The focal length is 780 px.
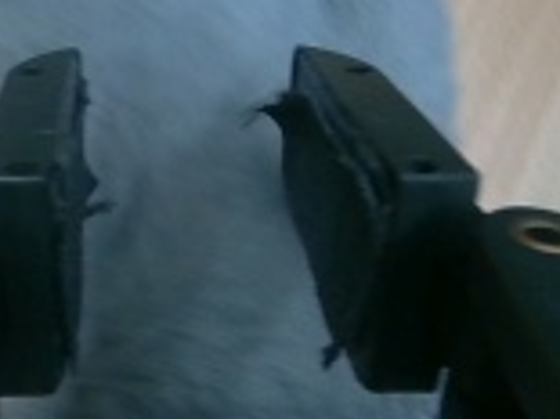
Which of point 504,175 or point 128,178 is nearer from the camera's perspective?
point 128,178

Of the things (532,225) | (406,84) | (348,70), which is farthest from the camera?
(406,84)

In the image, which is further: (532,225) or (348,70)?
(348,70)

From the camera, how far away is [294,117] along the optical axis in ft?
0.362

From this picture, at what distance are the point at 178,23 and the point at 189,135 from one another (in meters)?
0.026

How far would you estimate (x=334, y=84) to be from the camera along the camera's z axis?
0.101 meters

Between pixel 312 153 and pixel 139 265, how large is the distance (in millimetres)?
45

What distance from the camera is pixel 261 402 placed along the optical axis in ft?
0.432

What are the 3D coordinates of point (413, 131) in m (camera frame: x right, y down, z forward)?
(0.014, -0.009, 0.090)

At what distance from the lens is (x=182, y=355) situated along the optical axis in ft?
0.426

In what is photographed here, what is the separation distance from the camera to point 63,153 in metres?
0.081

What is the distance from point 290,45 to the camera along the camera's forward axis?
164 millimetres

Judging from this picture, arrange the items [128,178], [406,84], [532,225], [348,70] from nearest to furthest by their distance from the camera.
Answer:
[532,225], [348,70], [128,178], [406,84]

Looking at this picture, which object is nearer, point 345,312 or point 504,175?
point 345,312

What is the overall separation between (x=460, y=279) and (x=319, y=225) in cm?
2.2

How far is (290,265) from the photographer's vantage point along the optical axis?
0.144 meters

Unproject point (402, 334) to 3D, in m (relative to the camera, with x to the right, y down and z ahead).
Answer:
(0.012, 0.013, 0.088)

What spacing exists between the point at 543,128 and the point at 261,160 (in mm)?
68

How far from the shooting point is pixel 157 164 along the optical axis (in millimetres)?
144

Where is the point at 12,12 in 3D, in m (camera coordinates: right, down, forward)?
(-0.052, -0.038, 0.143)

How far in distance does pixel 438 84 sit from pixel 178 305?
77 millimetres

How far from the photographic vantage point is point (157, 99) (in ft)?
0.489
